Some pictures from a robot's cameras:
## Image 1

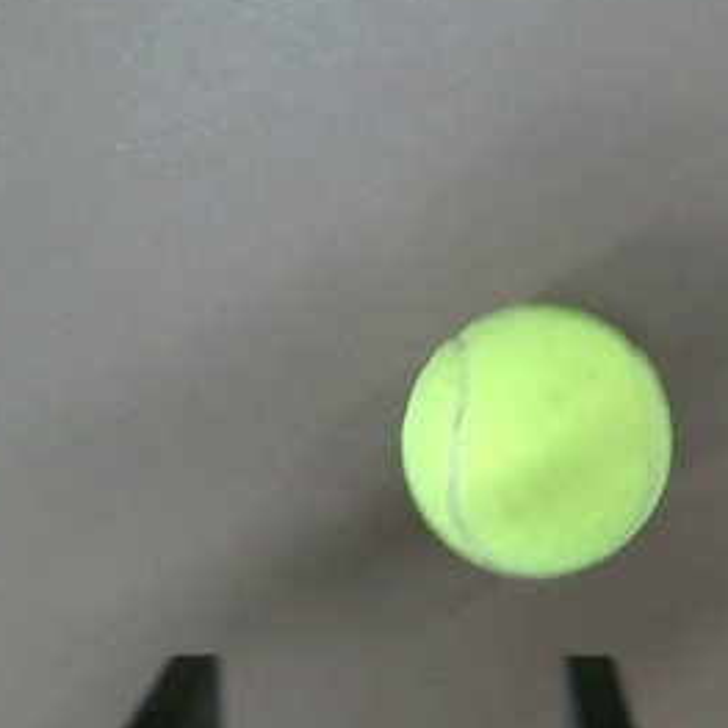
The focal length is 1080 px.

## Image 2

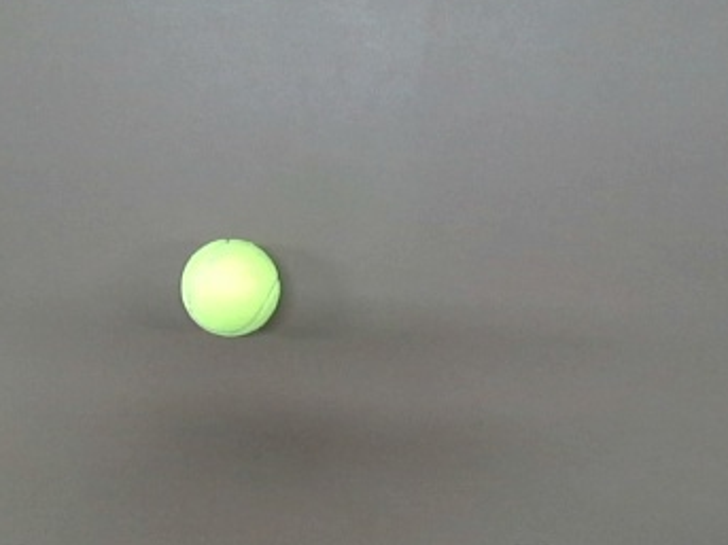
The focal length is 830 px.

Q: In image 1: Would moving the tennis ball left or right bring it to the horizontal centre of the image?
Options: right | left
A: left
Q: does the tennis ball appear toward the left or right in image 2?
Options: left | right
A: left
